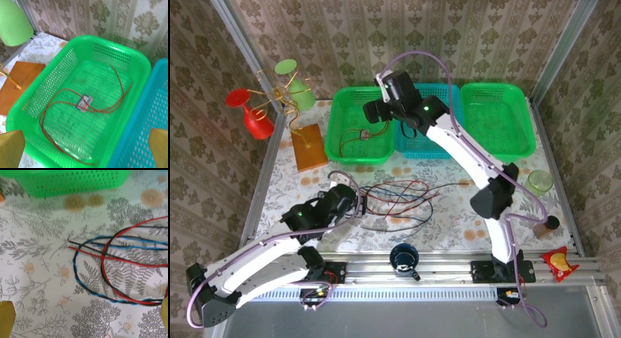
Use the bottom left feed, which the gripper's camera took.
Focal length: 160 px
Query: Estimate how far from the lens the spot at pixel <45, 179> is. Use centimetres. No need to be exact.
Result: approximately 23cm
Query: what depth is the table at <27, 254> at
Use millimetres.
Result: approximately 258mm
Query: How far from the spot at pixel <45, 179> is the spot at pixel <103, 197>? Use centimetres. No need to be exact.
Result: approximately 11cm
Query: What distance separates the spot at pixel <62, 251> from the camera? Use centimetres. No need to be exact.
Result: approximately 26cm
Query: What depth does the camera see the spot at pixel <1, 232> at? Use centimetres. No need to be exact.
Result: approximately 27cm
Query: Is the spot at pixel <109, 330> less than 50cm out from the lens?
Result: yes
